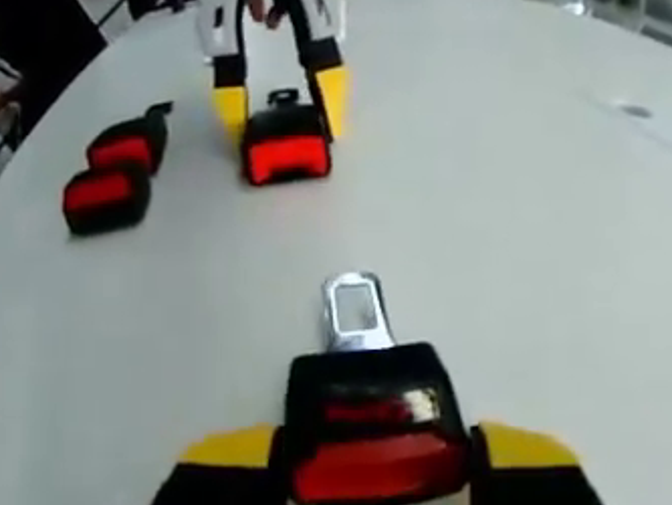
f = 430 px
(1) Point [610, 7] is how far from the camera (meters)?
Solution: It's about 3.869 meters away.
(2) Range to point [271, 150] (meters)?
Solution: Close to 0.235 meters.
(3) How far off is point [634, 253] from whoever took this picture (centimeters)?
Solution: About 18.0 centimeters from the camera.
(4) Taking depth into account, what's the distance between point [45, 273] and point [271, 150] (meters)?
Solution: Close to 0.150 meters.
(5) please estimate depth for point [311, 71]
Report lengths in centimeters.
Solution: That's 26.0 centimeters.
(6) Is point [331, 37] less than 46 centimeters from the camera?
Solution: Yes
